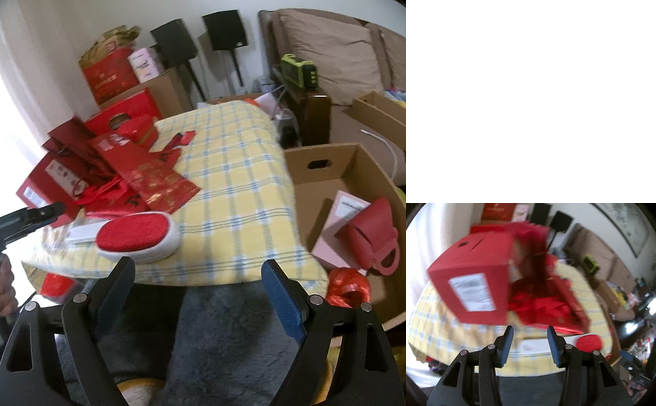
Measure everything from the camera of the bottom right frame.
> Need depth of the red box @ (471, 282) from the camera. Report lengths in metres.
0.080 m
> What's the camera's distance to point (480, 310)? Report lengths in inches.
4.7 in
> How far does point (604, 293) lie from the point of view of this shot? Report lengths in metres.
0.724 m
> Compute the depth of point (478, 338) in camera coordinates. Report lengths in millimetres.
136 mm
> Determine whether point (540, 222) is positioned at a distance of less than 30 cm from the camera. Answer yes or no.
No
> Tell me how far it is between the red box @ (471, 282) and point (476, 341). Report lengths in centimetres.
10.2 cm
